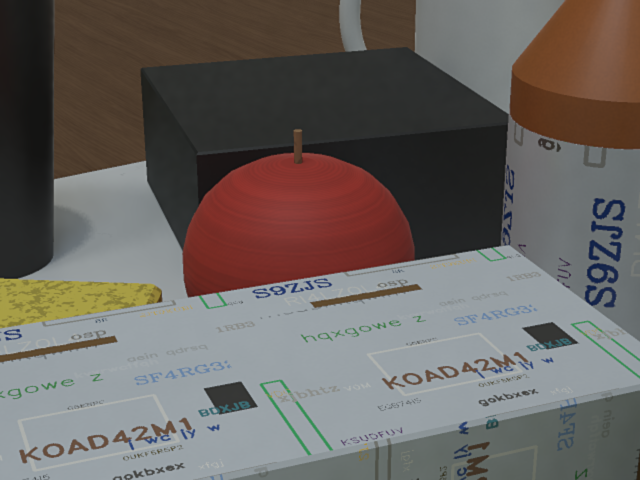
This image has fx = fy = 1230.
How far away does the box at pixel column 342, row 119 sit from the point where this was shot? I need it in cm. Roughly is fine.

About 46 centimetres.

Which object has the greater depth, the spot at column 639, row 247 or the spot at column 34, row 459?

The spot at column 639, row 247.

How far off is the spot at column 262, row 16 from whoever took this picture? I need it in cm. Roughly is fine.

About 457 centimetres.

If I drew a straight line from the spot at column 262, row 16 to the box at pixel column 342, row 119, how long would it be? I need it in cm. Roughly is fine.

About 419 centimetres.

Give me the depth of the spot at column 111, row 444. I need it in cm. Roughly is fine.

About 21 centimetres.

